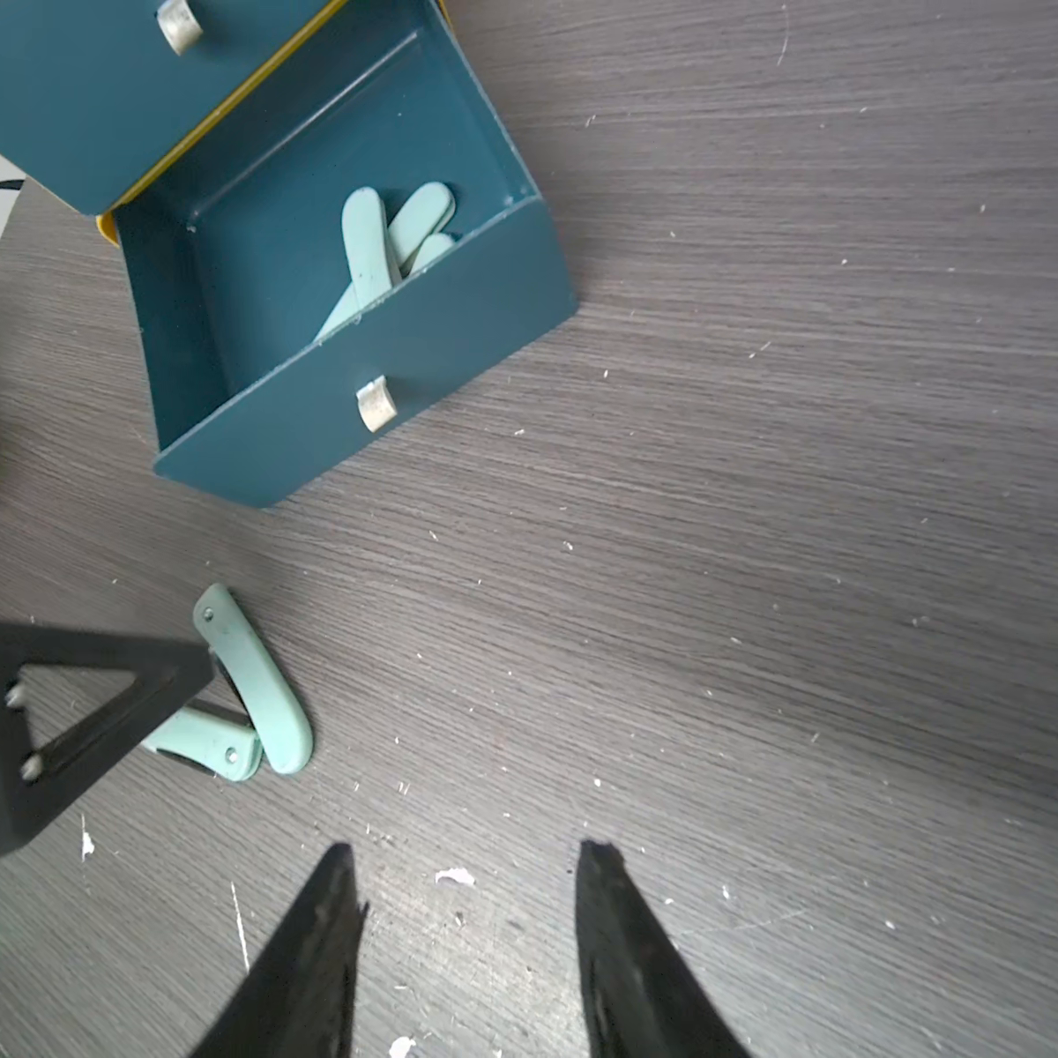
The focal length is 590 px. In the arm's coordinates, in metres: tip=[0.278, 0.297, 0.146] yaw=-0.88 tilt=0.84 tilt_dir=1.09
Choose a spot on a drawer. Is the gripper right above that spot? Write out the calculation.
Drawer: at (373, 112)
Spot straight below the gripper: (637, 792)
Error right in the image ≈ -0.116 m
Error up in the image ≈ 0.323 m
Image right, in the arm's axes = (cos(yaw), sin(yaw)) = (cos(-0.88), sin(-0.88)) = (0.637, -0.771)
Image up, in the arm's axes = (-sin(yaw), cos(yaw)) = (0.771, 0.637)
Move = error right × image right + error up × image up = -0.116 × (0.637, -0.771) + 0.323 × (0.771, 0.637) = (0.175, 0.295) m
Target = tip + move = (0.278, 0.297) + (0.175, 0.295) = (0.453, 0.592) m
Distance to move = √(0.175² + 0.295²) = 0.343 m
Lined up (within 0.02 m)? 0.343 ≥ 0.02, so no
